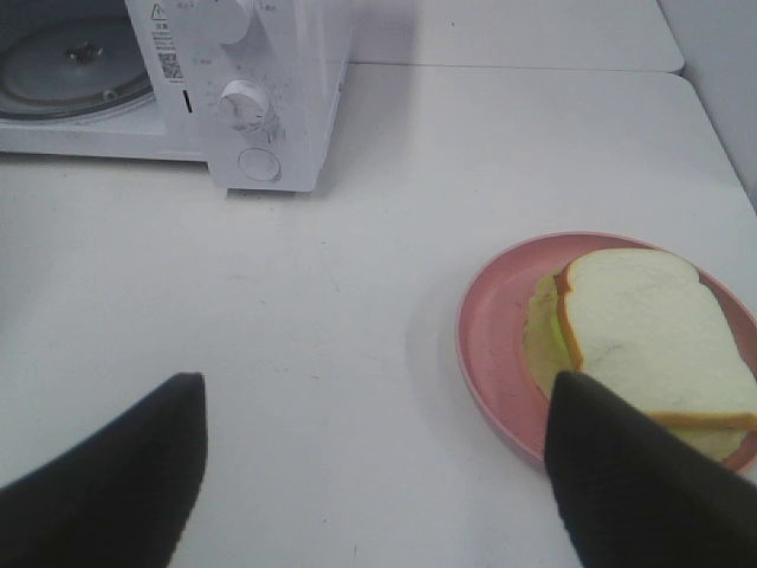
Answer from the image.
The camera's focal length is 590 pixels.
Input: What width must the gripper clear to close on the round button at (258, 165)? Report lengths in mm. Return JSON.
Output: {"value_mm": 35}
Input: How far should the jaws open to grab the power knob at (243, 103)? Report lengths in mm. Return JSON.
Output: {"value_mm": 38}
Input: Can you estimate how far the round button at (258, 165) is from the plate at (511, 401)? Report lengths in mm. Return JSON.
Output: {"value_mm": 283}
